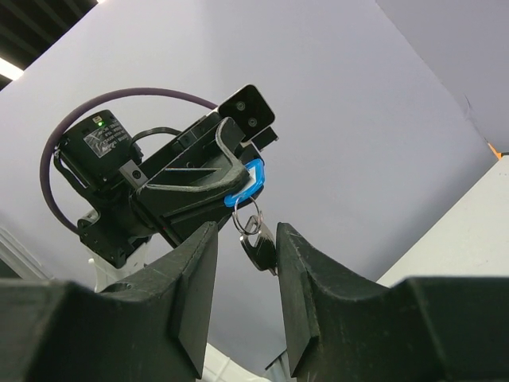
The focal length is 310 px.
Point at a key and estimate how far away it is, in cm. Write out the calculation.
Location: (262, 252)
Edges: (247, 255), (274, 239)
Apparent span = sqrt((274 - 247)^2 + (255 - 239)^2) = 31 px
True span ≈ 1.4 cm
Distance from the camera = focal length * true span / apparent span = 310 * 1.4 / 31 = 14.0 cm
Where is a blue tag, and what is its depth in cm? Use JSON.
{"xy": [255, 166], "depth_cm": 16.1}
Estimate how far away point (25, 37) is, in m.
2.137
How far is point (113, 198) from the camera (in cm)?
29.6
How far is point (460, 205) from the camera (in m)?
0.771
